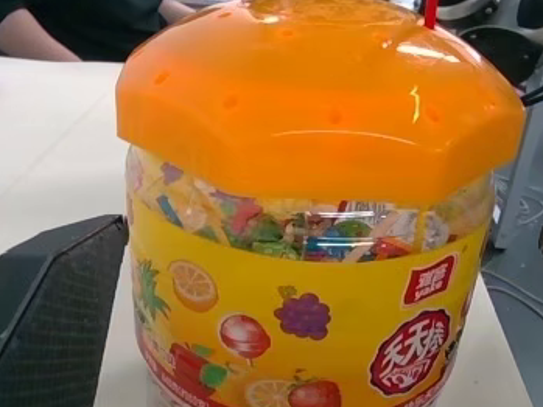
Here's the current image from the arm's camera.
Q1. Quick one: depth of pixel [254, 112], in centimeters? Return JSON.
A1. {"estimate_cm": 15.4}

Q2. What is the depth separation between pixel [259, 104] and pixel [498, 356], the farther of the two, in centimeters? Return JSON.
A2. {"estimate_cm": 19.4}

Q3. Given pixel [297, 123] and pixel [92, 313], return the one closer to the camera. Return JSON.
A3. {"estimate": "pixel [92, 313]"}

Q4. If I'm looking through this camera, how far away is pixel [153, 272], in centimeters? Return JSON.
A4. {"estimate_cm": 19.5}

